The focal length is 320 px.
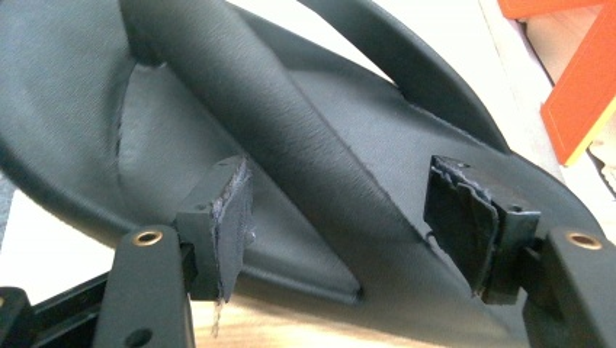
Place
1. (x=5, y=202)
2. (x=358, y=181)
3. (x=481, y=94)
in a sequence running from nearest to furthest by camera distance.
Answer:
(x=358, y=181), (x=5, y=202), (x=481, y=94)

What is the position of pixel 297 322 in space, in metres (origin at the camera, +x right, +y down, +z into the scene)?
(-0.004, 0.059, 0.125)

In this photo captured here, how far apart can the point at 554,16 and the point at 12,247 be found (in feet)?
0.972

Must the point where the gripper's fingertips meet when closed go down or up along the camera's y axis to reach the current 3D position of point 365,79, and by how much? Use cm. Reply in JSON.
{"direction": "up", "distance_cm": 5.2}

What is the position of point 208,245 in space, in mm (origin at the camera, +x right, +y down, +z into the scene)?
(-21, 15, 68)

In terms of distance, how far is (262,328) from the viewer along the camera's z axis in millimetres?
122

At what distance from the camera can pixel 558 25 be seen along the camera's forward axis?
19.2 cm

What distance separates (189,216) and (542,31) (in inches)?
9.67

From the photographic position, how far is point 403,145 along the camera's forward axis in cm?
16.1

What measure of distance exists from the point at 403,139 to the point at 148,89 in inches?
4.68

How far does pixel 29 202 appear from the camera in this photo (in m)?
0.115

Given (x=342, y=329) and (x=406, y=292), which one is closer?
(x=406, y=292)

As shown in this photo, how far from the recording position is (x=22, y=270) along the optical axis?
108 mm

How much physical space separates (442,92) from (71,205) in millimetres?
159

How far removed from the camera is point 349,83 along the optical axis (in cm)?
16.6

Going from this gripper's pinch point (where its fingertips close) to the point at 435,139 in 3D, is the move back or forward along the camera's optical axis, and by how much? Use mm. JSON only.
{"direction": "forward", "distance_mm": 54}

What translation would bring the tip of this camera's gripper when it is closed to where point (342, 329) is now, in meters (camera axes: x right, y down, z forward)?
(0.004, 0.062, 0.017)

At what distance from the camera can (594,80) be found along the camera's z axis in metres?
0.163

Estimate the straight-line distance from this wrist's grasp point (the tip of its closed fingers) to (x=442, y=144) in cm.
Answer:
8.3

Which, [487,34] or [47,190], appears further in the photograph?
[487,34]

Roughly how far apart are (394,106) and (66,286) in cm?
16.1

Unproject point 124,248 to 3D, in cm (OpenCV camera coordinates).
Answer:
(-3.6, 1.5, 6.1)

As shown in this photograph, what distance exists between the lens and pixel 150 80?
4.84 inches

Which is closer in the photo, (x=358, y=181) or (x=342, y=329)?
(x=358, y=181)

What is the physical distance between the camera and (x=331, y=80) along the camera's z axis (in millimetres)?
165

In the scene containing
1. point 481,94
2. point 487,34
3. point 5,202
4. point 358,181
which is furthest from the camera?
point 487,34

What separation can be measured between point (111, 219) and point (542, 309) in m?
0.109
